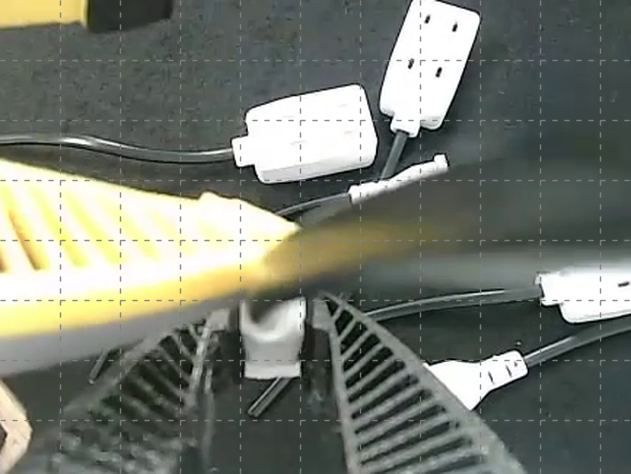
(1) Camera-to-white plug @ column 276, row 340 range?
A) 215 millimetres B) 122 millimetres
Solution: B) 122 millimetres
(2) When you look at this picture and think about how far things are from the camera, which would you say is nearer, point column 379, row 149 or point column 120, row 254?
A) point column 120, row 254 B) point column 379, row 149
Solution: A) point column 120, row 254
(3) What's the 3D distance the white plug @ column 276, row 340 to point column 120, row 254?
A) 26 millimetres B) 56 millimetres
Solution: B) 56 millimetres
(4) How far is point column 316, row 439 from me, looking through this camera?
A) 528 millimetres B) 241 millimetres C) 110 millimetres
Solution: B) 241 millimetres
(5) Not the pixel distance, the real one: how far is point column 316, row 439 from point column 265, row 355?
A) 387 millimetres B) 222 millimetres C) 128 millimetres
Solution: C) 128 millimetres
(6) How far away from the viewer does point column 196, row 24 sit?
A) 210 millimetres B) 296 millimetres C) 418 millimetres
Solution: B) 296 millimetres
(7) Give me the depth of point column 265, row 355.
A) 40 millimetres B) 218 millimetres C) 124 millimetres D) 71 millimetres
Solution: C) 124 millimetres
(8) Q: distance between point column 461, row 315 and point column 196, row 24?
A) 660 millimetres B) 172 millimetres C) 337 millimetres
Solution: B) 172 millimetres
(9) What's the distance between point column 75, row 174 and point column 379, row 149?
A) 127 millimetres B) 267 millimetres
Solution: A) 127 millimetres
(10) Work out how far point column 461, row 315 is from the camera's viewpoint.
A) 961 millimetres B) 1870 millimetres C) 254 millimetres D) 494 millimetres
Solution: C) 254 millimetres
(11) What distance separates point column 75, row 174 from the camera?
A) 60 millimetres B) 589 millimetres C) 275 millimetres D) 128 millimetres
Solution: C) 275 millimetres
